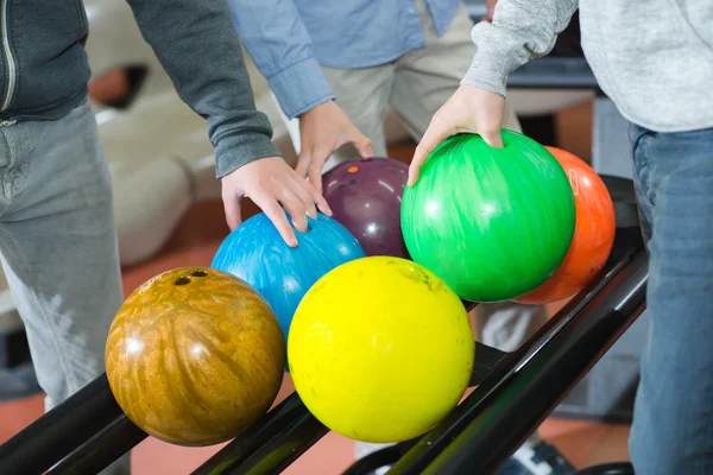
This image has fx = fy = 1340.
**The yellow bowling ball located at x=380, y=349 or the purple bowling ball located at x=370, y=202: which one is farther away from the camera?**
purple bowling ball

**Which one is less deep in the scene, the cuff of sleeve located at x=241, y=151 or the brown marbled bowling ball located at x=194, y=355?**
brown marbled bowling ball

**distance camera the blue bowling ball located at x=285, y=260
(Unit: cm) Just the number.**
177.9

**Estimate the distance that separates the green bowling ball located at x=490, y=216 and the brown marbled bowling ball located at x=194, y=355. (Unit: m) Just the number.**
0.420

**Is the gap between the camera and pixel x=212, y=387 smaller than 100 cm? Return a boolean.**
false

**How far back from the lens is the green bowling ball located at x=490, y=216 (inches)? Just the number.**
67.6

